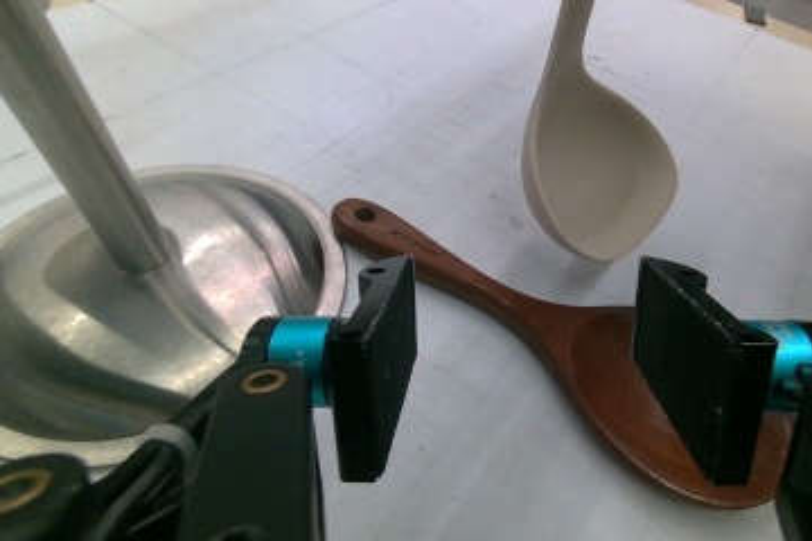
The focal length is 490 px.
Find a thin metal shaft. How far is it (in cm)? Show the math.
Position in the image: (41, 84)
Endpoints: (43, 153), (101, 122)
Size in pixels = sqrt((101 - 43)^2 + (153 - 122)^2) = 66 px
Real size: about 1.8 cm
Distance = focal length * real size / size in pixels = 490 * 1.8 / 66 = 13.4 cm
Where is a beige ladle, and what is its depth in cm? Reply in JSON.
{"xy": [598, 170], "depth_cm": 20.5}
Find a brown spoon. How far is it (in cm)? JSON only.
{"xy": [576, 336], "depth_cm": 19.9}
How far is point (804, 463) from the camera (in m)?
0.062
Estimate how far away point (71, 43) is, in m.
0.300
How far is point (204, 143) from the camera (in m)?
0.261
